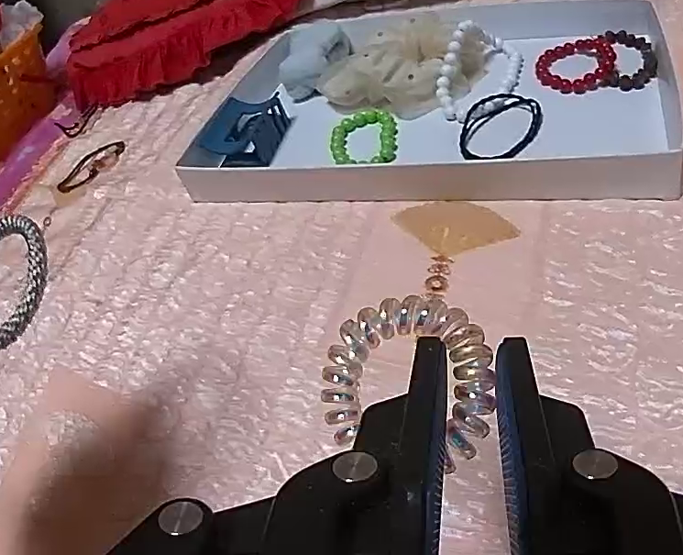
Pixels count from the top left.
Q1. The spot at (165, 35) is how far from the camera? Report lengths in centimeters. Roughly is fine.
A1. 54 cm

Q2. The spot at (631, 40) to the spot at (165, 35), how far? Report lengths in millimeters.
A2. 459 mm

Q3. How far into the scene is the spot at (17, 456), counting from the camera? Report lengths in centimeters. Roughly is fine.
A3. 30 cm

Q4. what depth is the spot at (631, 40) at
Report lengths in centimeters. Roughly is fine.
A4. 37 cm

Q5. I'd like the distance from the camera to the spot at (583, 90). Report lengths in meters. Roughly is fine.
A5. 0.35 m

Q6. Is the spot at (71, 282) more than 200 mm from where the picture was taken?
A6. Yes

